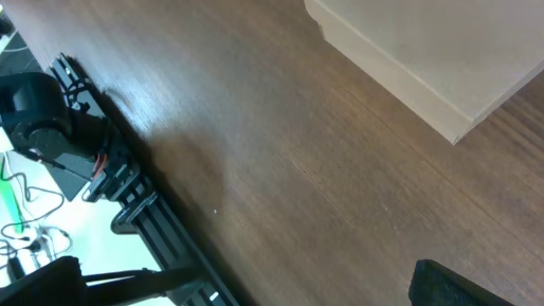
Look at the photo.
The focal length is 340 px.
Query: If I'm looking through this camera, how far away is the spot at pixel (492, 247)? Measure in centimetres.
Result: 33.6 cm
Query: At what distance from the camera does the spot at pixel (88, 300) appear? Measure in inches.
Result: 10.7 in
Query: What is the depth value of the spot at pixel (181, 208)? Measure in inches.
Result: 17.9 in
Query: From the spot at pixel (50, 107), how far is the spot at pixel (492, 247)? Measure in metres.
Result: 0.483 m
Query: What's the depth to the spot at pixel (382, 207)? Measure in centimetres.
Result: 37.4 cm
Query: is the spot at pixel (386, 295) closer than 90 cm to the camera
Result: yes
